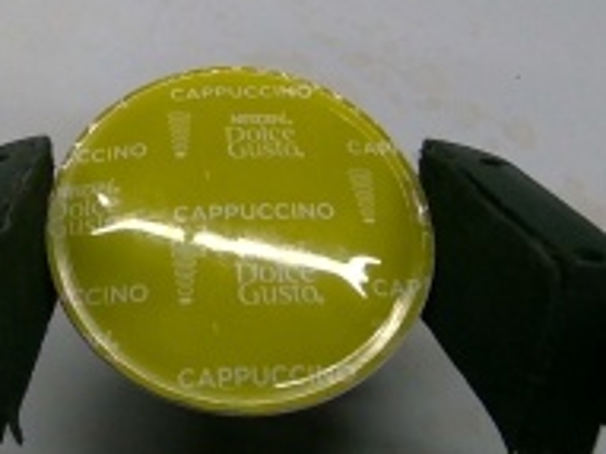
Find the distance between point (331, 452) and the camera.
12.1 centimeters or so.
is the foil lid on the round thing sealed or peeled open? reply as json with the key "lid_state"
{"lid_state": "sealed"}
what is distance of point (540, 258) to the camera
7.6 centimeters.
How far is point (563, 109) beyond the capsule at pixel (239, 242) as seen from the camera?
About 8.1 centimeters further away.
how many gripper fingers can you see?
there are two gripper fingers, one on each side.
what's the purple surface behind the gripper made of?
the surface isn't purple, it's a light grey, and i can't tell what it's made of.
